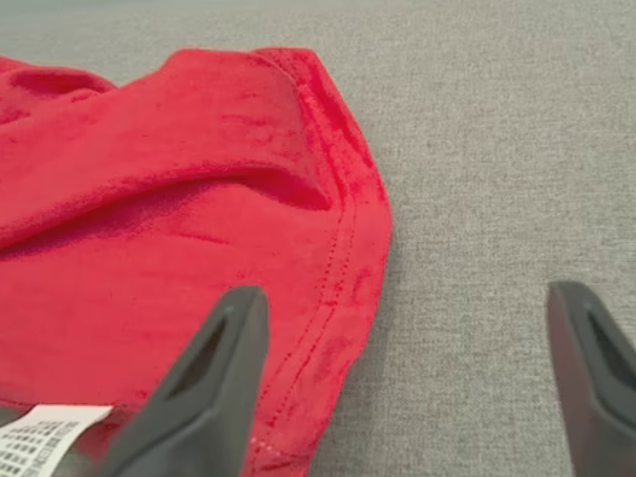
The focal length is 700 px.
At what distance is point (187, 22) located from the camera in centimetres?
44.8

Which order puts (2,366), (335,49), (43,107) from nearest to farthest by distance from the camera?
(2,366), (43,107), (335,49)

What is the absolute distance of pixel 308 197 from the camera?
0.243 metres

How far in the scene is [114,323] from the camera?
206 millimetres

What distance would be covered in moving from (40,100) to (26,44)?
193 millimetres

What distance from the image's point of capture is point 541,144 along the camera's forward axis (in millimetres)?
274

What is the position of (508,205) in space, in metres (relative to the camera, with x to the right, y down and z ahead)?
(0.070, -0.012, 0.251)

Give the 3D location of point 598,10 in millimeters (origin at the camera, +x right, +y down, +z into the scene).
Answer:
(149, -121, 360)

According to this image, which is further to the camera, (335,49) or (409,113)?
(335,49)

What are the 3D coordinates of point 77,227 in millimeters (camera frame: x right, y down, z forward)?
(-78, -4, 238)

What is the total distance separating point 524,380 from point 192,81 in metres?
0.152

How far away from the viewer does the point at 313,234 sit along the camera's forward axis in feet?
0.738

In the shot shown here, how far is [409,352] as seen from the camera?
21.4cm

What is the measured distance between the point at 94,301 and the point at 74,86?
13.4 cm

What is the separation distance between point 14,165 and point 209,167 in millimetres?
75

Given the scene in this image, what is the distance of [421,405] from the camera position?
20.2cm

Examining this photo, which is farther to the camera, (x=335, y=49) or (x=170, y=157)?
(x=335, y=49)

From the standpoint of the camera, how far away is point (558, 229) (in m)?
0.238

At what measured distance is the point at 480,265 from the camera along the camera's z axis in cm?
23.3

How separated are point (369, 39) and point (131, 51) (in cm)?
14.2

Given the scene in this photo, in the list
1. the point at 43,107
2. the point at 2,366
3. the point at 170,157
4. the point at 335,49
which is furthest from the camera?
the point at 335,49

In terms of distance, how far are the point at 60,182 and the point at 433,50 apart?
0.195 metres

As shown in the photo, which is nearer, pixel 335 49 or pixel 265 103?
pixel 265 103
